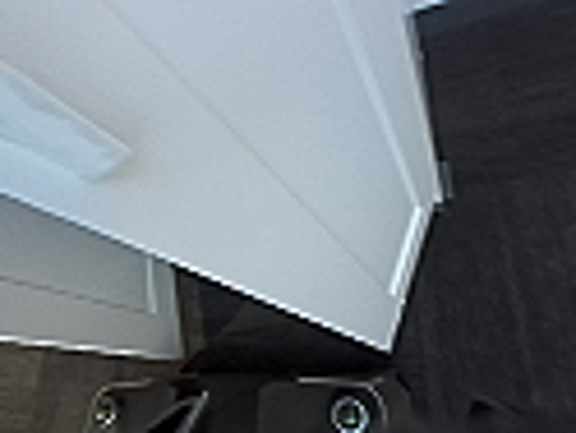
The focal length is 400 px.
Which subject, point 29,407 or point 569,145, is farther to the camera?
point 29,407

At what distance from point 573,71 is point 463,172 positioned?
0.35 m

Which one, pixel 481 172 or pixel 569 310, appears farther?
pixel 481 172

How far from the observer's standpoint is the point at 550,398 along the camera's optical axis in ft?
2.64

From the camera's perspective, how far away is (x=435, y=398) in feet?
2.90

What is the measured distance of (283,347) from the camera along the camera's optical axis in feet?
3.49

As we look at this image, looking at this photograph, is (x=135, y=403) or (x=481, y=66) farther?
(x=481, y=66)

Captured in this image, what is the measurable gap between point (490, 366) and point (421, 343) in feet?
0.47

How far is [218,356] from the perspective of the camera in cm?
112.7

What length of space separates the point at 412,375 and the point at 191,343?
61.6cm

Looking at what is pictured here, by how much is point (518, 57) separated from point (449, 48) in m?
0.18

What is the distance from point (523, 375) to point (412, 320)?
23.9 cm

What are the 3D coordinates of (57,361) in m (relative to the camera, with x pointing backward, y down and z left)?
(-1.301, 0.483, 0.765)

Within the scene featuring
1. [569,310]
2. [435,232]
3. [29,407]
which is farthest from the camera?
[29,407]

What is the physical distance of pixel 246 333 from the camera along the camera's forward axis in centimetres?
111.7

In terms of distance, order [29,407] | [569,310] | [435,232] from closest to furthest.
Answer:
[569,310]
[435,232]
[29,407]

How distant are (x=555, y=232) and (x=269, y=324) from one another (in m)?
0.71

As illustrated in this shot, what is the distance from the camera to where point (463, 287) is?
0.93m

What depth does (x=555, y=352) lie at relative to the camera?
0.83 metres

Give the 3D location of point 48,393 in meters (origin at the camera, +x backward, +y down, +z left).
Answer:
(-1.272, 0.578, 0.780)

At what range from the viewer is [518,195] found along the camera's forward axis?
0.94m

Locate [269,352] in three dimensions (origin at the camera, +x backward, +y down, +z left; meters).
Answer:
(-1.074, 0.365, 0.050)

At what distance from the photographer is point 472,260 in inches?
37.12
